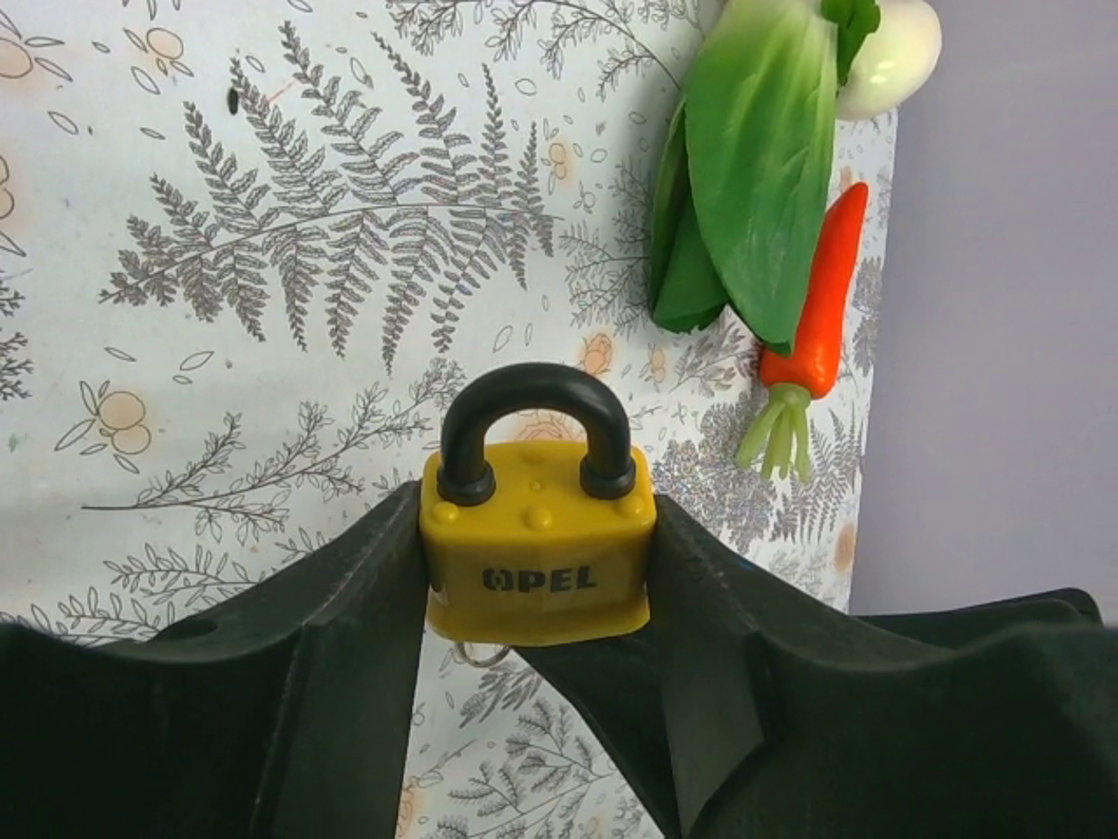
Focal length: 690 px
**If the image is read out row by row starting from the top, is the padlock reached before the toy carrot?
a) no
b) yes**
a

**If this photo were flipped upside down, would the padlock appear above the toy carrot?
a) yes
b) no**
a

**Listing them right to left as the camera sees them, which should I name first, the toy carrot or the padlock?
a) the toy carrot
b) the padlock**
a

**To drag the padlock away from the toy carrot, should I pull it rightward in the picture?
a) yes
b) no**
b

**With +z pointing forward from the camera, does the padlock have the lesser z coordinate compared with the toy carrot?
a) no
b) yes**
b

